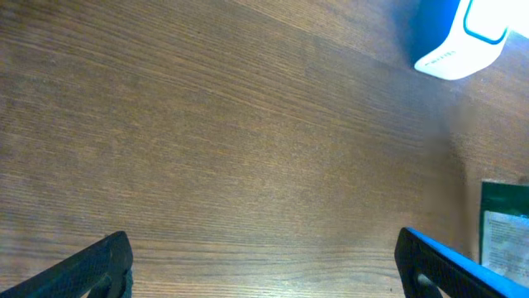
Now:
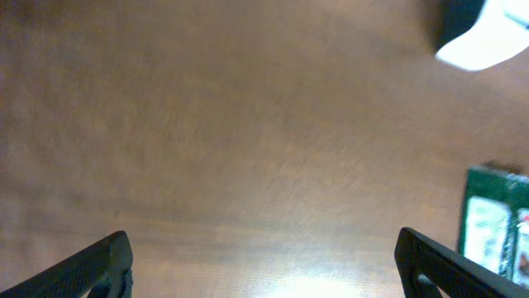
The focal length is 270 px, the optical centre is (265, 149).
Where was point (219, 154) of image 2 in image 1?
[204, 173]
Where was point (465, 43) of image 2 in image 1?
[440, 56]
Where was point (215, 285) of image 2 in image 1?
out of view
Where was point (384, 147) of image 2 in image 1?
[367, 159]
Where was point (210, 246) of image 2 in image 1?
[198, 262]
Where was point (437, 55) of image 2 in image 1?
[415, 67]
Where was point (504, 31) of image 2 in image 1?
[474, 44]
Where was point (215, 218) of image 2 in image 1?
[202, 236]
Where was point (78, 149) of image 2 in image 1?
[70, 175]
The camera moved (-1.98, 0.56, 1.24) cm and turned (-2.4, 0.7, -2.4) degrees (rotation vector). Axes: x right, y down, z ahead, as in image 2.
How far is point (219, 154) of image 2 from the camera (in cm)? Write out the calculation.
Match in image 1: (204, 173)
Lens distortion: small
With the camera's turn undone = (204, 173) rotated by (2.4, -0.7, 2.4) degrees = (200, 159)
Shift in x = 200 − 219 = -19 px
Pixels from centre = 200 − 265 = -65 px
Depth = (focal length × move right − pixels from centre × move ahead) ÷ shift = (270 × (-1.98) − (-65) × 1.24) ÷ (-19) = (-534.6 − (-80.6)) ÷ (-19) = -454 ÷ (-19) = 23.9 cm
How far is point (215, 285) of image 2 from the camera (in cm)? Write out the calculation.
Match in image 1: out of view, so can't triangulate
Estimated depth ≈ 24.0 cm
